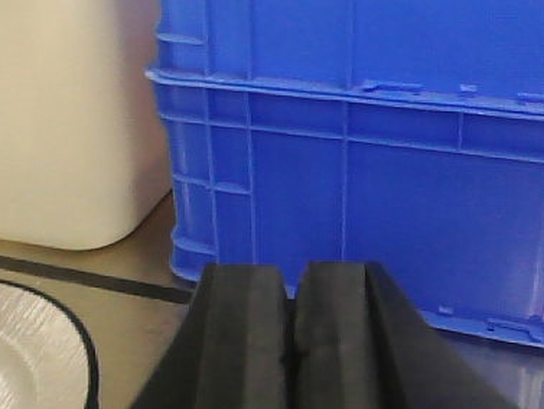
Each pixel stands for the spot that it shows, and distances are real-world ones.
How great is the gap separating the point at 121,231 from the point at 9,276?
9.0cm

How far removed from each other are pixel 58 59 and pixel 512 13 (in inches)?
11.74

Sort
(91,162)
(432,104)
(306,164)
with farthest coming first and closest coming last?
(91,162), (306,164), (432,104)

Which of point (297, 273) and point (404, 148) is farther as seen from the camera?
point (297, 273)

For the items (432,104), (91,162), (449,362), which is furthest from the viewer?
(91,162)

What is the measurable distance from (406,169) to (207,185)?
14.1 centimetres

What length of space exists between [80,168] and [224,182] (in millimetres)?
122

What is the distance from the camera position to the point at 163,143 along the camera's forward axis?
589 mm

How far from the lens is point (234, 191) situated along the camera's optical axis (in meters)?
0.490

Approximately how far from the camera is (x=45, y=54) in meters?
0.485

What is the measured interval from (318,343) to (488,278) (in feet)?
1.261

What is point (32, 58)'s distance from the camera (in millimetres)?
488

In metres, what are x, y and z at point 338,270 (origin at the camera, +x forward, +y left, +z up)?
(0.113, -0.010, -0.010)

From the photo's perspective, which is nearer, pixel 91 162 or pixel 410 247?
pixel 410 247

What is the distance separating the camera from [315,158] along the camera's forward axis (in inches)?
17.97

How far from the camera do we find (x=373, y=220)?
18.32 inches

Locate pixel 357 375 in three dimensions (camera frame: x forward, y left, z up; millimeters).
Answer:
(90, -10, -21)

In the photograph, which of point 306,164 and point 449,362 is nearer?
point 449,362

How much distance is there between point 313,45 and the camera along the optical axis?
419mm

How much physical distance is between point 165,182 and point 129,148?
0.077m

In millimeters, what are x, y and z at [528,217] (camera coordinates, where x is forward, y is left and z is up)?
(426, -152, -8)

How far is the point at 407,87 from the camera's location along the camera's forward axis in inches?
16.13

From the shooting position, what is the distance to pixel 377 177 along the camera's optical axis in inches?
17.63
